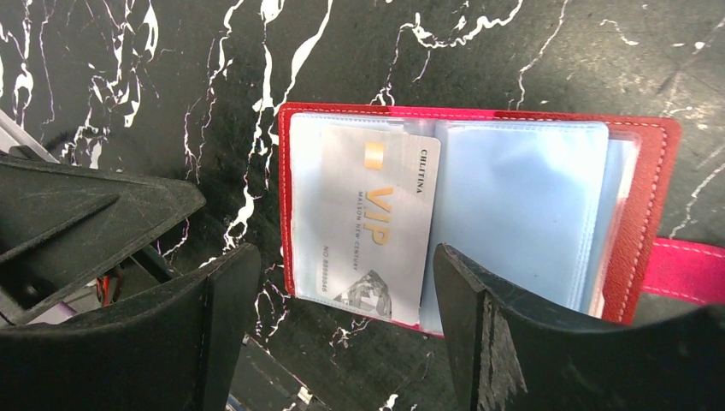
In order to align with the red card holder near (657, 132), should the arm translate left or right?
a: left b: right
b
Are the gripper fingertips closer than 0.02m to the pale credit card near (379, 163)?
a: Yes b: No
b
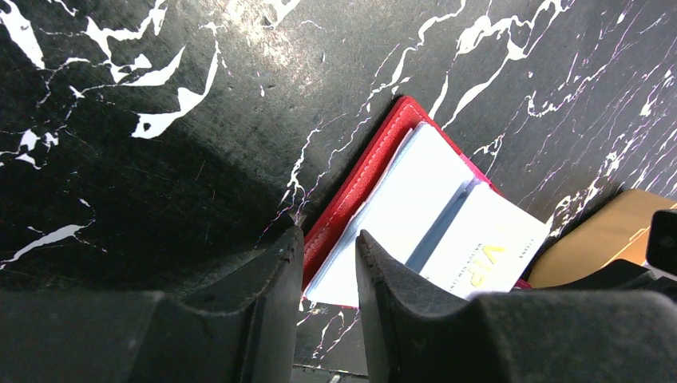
In order to align with the red card holder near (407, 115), should the arm translate left or right?
a: right b: left
a
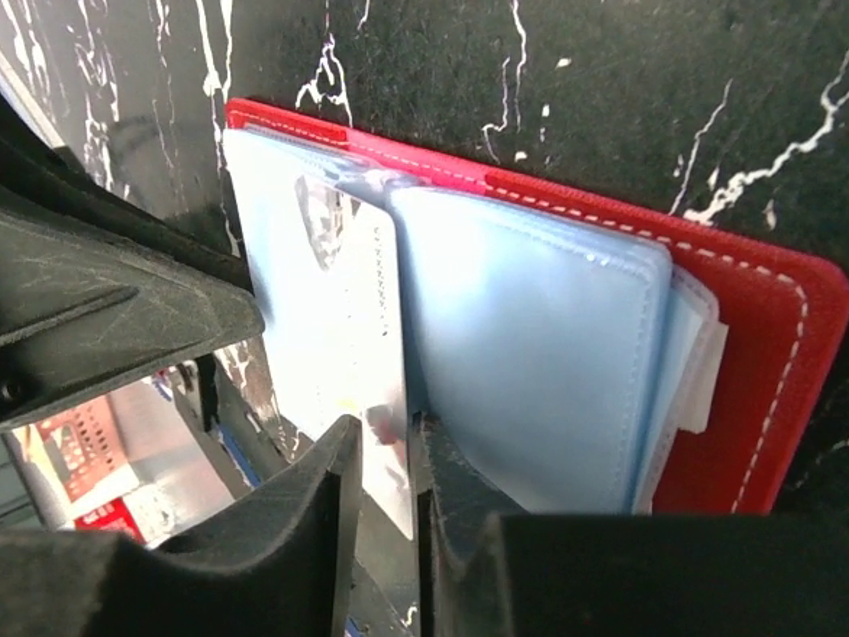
In order to align with the red card holder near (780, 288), should the arm translate left or right?
a: right b: left
a
